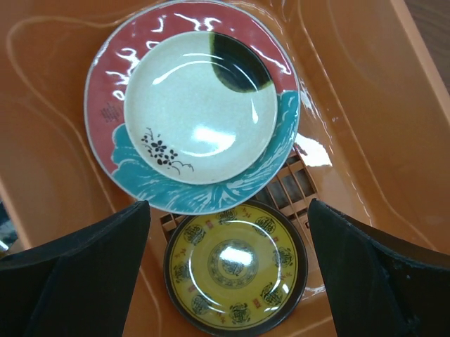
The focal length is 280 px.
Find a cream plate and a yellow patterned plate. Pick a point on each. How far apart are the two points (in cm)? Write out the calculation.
Cream plate: pixel (200, 111), depth ≈ 28.3 cm
Yellow patterned plate: pixel (236, 262), depth ≈ 30.1 cm
Gap in the image plane ≈ 16.5 cm
Depth gap = 30.1 − 28.3 = 1.8 cm
Straight-line distance = √(gap in the image plane² + depth gap²) = √(16.5² + 1.8²) = 16.6 cm
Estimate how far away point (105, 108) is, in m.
0.277
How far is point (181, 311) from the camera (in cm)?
28.7
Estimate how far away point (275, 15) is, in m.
0.298
